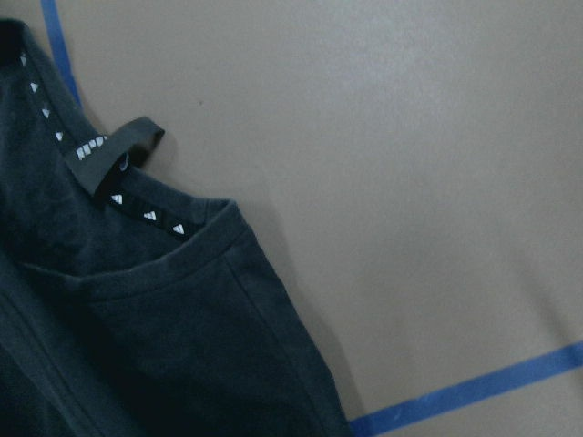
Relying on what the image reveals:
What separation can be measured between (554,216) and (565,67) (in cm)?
7.4

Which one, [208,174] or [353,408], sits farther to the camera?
[208,174]

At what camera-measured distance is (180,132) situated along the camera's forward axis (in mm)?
236

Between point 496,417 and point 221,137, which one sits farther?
point 221,137

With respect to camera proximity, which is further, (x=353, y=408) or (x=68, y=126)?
(x=68, y=126)

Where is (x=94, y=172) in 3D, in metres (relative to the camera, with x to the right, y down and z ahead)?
(-0.107, -0.024, 0.227)

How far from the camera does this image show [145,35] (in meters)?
0.252

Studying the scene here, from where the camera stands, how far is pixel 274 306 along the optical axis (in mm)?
203

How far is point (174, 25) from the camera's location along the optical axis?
249 millimetres

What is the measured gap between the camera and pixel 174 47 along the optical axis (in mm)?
246

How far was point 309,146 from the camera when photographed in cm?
22.1

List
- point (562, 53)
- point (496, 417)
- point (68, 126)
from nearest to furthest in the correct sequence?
point (496, 417) < point (562, 53) < point (68, 126)

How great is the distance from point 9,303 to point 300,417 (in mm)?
150

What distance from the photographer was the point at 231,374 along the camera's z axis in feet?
0.658

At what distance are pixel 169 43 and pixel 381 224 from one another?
16.2cm

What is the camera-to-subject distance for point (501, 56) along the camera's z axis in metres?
0.211

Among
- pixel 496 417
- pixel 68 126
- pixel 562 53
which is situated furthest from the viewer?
pixel 68 126

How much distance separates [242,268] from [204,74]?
11.4cm

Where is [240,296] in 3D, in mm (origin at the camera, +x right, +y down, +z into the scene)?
(-25, 39, 206)

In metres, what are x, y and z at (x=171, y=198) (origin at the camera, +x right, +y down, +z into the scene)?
(-0.064, -0.010, 0.224)

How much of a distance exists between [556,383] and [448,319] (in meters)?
0.051

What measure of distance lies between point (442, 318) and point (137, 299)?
0.151 meters

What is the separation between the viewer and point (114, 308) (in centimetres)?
21.9
